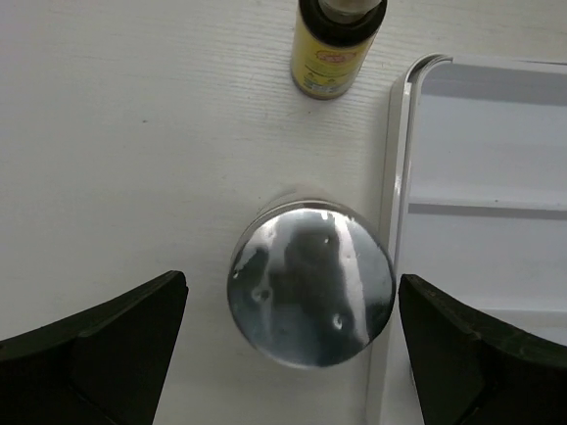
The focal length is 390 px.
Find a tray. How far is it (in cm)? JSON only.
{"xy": [507, 127], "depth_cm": 25.9}
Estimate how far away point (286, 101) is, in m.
0.26
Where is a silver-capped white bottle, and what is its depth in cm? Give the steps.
Position in the image: (311, 294)
Endpoints: (227, 283), (394, 283)
Size in pixels = 394 - 227 = 167 px
Actual size ≈ 5.5 cm
Depth = focal length × actual size / size in pixels = 390 × 5.5 / 167 = 12.8 cm
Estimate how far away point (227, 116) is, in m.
0.26
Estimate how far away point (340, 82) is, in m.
0.21
